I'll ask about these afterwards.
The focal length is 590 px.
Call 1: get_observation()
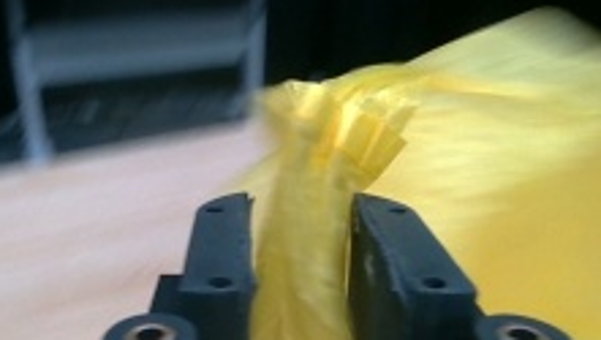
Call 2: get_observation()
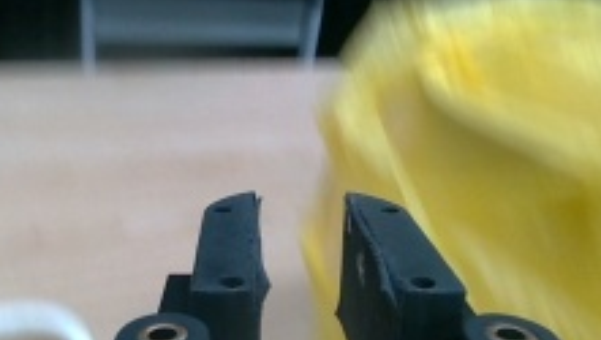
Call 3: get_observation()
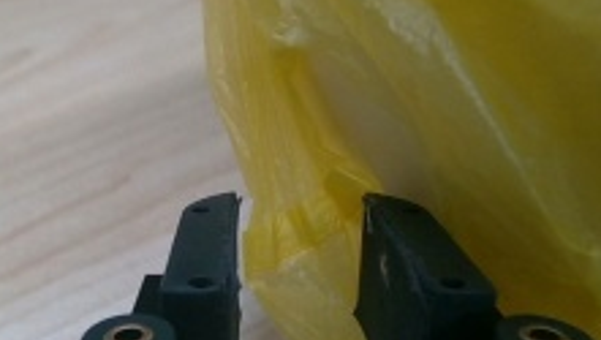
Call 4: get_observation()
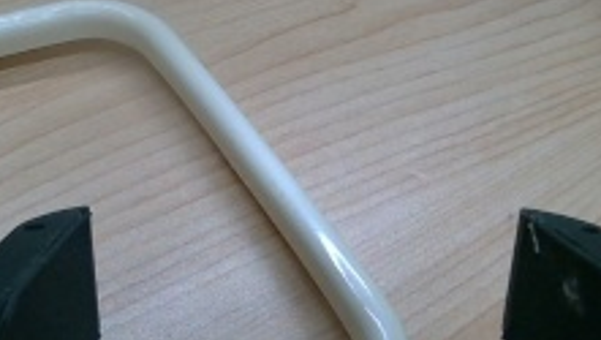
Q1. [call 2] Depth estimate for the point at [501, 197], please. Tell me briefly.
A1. 15.2 centimetres.

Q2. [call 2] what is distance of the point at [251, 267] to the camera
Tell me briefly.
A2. Roughly 8.2 centimetres.

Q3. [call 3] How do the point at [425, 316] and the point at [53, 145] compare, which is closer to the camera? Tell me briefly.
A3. The point at [425, 316], by the look of it.

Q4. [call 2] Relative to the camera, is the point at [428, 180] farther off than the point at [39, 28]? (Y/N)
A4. N.

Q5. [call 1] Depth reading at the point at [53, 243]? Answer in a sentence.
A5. It's about 37.4 centimetres away.

